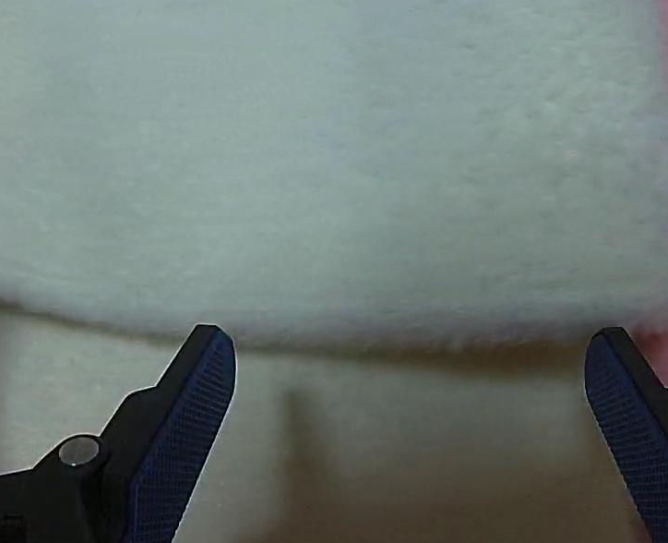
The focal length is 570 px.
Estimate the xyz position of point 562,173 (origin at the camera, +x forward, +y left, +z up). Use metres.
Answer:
(0.129, -0.056, 0.023)

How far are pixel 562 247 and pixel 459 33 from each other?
0.215ft

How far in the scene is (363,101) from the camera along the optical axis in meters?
0.153

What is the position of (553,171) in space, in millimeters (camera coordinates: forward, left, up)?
(130, -54, 24)

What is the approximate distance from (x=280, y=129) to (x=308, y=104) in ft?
0.036

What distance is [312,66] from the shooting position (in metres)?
0.162

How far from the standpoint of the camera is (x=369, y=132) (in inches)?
5.94

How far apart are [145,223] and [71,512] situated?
111 millimetres

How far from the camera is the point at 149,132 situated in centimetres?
17.0

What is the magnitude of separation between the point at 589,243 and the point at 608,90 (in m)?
0.040

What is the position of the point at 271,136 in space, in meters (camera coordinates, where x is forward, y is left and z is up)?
(0.161, 0.018, 0.039)

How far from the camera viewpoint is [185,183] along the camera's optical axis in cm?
16.5

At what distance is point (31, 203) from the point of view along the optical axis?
0.175 m

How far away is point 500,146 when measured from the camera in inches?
5.31

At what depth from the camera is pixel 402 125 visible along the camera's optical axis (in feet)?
0.482

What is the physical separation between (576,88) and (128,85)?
141 mm

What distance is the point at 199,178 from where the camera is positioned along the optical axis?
0.164m

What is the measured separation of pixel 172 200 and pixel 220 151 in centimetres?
2.1
